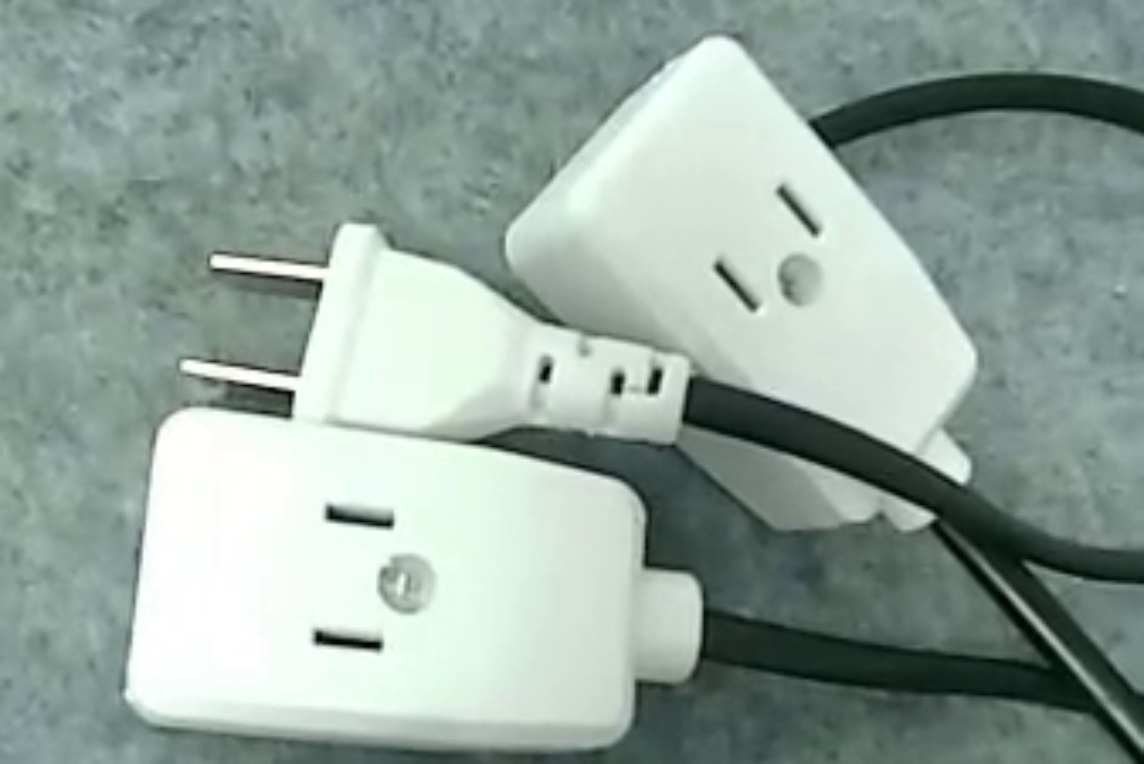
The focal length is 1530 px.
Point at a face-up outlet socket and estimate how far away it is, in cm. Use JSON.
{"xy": [388, 589], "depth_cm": 15.1}
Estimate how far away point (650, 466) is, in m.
0.18
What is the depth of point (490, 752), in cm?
16.7
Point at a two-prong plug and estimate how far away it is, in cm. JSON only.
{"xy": [422, 351], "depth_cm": 15.7}
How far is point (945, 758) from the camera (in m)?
0.18
